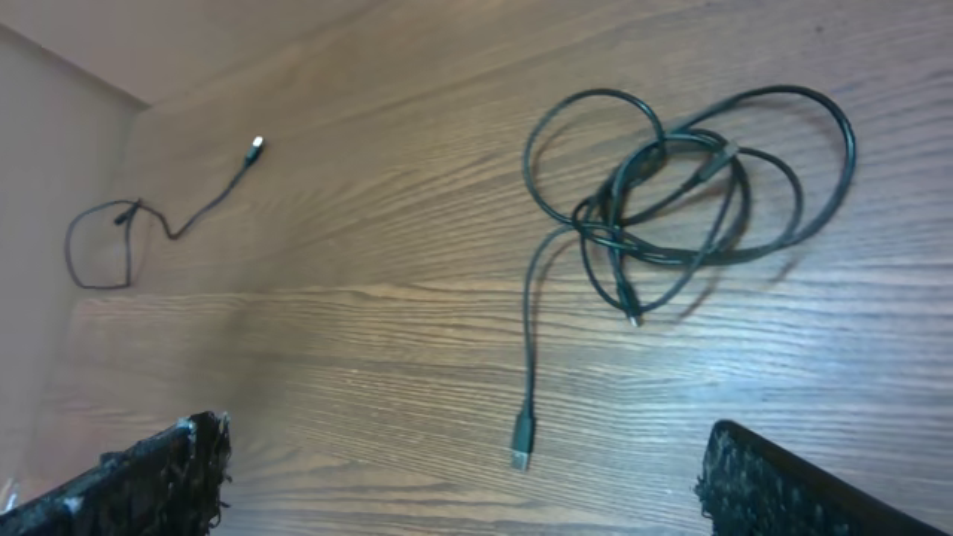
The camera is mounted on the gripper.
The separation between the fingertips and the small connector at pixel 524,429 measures 27.6 cm.
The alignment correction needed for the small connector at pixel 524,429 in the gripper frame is 3.7 cm right and 18.5 cm down.
